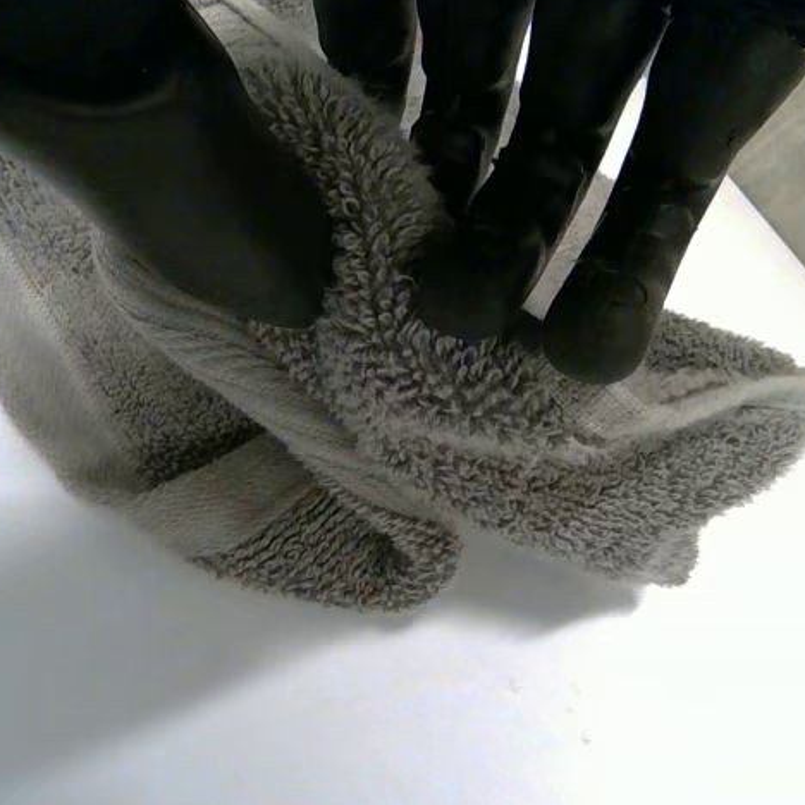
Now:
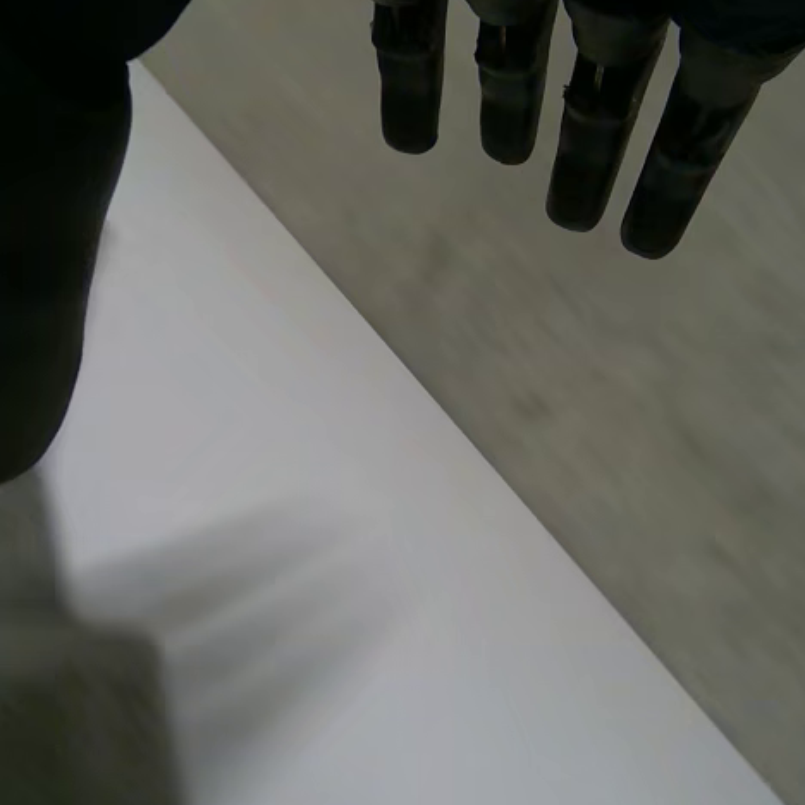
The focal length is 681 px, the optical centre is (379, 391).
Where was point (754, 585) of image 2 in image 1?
out of view
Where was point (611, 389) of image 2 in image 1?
out of view
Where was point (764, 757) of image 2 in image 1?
out of view
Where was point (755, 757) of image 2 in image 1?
out of view
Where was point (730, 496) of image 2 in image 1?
out of view
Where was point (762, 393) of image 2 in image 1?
out of view
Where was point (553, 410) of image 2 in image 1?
out of view
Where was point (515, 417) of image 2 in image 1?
out of view
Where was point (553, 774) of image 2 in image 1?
out of view
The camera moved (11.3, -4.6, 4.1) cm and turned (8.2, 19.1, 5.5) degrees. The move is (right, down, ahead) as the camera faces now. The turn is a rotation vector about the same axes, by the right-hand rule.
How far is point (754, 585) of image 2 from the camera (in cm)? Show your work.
In image 1: out of view, so can't triangulate
Estimated depth ≈ 58.2 cm
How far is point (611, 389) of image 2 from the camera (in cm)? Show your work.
In image 1: out of view, so can't triangulate
Estimated depth ≈ 62.6 cm
